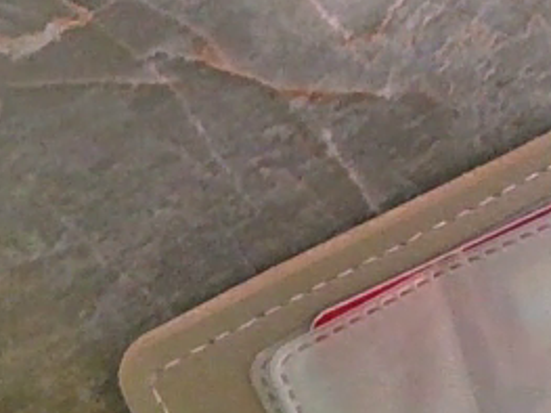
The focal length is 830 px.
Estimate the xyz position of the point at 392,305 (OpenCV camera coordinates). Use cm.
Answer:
(1.4, 1.1, 9.6)

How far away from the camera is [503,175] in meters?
0.10

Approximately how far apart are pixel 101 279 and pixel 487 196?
4.5 cm

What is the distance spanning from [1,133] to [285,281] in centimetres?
3.5

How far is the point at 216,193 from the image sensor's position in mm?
93

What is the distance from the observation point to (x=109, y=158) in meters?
0.09

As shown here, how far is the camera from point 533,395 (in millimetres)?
100

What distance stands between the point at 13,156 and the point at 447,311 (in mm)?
51

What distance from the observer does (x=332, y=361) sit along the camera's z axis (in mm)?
96

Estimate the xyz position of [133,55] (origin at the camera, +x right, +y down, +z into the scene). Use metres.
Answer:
(-0.015, -0.016, 0.087)

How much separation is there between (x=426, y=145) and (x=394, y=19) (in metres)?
0.01

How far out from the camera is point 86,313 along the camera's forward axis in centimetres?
9.4

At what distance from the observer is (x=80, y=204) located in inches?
3.55

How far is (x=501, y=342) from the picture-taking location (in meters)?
0.10

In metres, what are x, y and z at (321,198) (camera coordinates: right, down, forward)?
(0.005, -0.001, 0.095)

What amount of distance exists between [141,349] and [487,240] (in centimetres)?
4.1

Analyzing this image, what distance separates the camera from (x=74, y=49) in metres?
0.09

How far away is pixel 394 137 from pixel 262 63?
18mm
